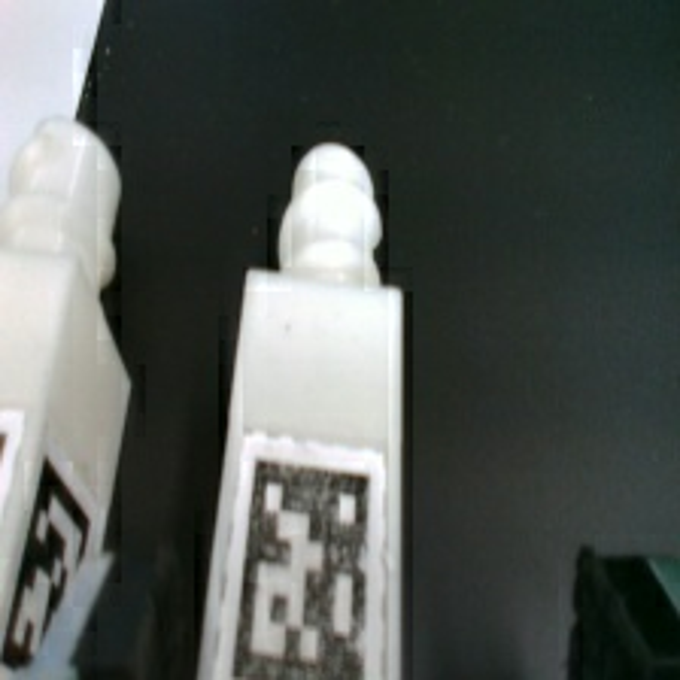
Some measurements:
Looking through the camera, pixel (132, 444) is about 11.2 centimeters away.
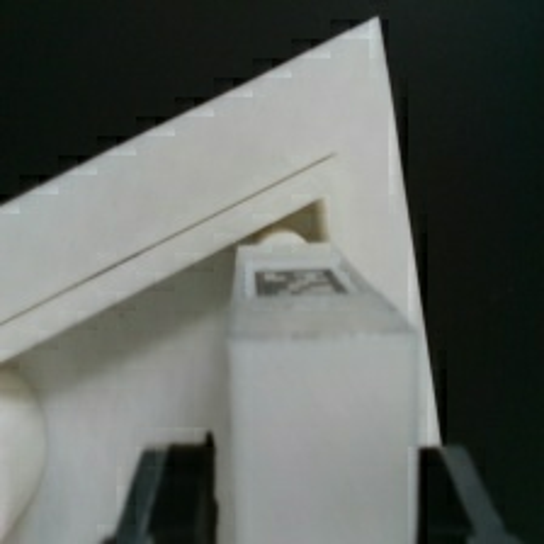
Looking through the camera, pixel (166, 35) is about 14.9 centimeters away.
